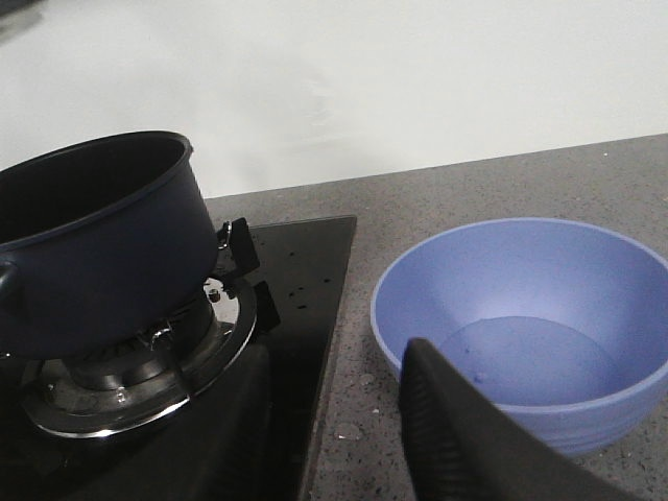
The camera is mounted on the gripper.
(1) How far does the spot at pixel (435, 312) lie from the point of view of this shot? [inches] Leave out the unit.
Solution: 13.0
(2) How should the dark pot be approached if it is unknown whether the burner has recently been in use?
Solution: Cautiously, as it may be hot.
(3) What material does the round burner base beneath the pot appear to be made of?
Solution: Shiny metal.
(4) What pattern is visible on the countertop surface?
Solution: Fine speckles.
